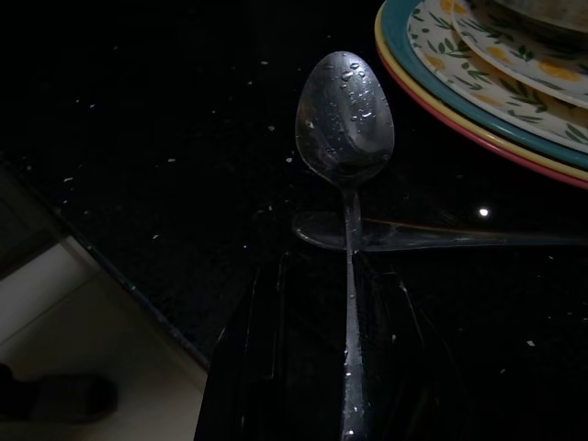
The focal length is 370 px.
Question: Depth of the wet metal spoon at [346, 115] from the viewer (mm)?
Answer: 136 mm

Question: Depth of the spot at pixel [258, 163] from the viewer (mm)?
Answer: 162 mm

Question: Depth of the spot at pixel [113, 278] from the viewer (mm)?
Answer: 132 mm

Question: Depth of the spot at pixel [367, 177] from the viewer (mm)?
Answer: 138 mm

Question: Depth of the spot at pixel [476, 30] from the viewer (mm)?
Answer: 178 mm

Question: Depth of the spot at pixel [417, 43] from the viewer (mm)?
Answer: 170 mm

